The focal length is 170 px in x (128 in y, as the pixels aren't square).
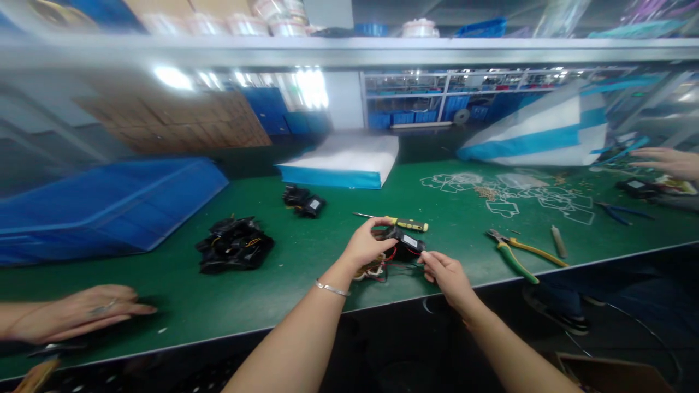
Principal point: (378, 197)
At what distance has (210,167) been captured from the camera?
608 millimetres

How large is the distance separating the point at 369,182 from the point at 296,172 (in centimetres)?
27.7

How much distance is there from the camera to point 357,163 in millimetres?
622

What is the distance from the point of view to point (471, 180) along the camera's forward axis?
664mm

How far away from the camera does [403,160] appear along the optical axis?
4370mm

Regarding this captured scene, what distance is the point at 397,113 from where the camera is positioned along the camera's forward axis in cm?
386.3

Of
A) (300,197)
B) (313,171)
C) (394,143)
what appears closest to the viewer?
(300,197)

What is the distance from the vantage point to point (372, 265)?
0.352 m

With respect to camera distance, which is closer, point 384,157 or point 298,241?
point 298,241

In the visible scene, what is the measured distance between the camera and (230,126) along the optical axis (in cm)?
184.3

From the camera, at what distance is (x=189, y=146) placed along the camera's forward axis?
6.073ft

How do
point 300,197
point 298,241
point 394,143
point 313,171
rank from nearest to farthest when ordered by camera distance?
point 298,241 → point 300,197 → point 313,171 → point 394,143

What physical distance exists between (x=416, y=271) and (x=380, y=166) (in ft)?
1.386

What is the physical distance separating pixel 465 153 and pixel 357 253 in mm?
799

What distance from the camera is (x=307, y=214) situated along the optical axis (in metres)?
0.488

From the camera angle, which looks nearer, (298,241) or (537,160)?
(298,241)

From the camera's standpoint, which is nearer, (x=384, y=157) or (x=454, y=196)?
(x=454, y=196)

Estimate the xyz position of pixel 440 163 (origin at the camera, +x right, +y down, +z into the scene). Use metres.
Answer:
(0.296, -0.215, 0.823)

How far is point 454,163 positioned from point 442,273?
2.326ft

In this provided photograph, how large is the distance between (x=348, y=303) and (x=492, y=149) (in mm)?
852

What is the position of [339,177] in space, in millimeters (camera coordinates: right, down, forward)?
(-138, -98, 609)

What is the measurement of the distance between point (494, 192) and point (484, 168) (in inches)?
8.97

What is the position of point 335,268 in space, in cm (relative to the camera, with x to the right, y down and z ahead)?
(-6.7, 14.8, 27.3)
